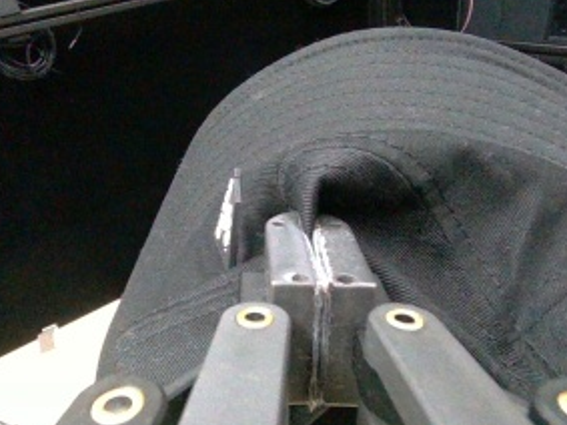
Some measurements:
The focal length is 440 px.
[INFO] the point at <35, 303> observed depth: 46.4 inches
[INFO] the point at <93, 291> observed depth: 49.9 inches
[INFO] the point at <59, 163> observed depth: 42.2 inches
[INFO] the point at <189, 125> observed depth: 48.6 inches
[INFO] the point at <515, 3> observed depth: 47.1 inches
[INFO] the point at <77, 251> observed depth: 46.9 inches
